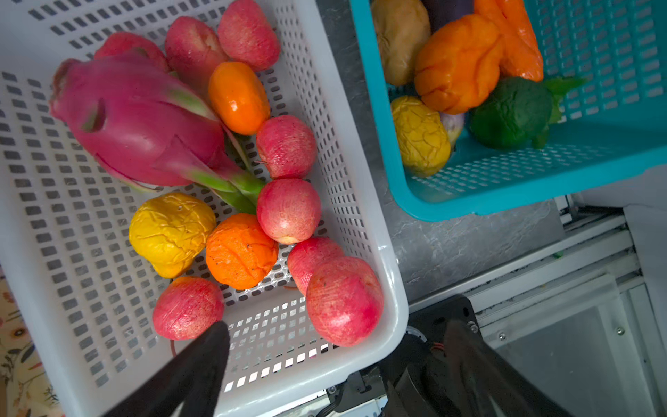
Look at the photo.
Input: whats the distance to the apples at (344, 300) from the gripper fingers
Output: 67 mm.
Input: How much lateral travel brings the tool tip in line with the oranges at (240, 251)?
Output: Left by 86 mm.
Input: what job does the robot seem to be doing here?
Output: sorting or moving produce between baskets
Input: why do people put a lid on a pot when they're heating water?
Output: it traps the heat so the water boils faster.
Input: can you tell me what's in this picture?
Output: a top-down view of a white basket and a teal basket, both holding colorful fake-looking fruits and veggies, with dark gripper parts at the bottom edge.
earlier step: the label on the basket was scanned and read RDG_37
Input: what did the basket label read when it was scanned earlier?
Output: it read RDG_37
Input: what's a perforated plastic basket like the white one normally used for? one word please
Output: storage
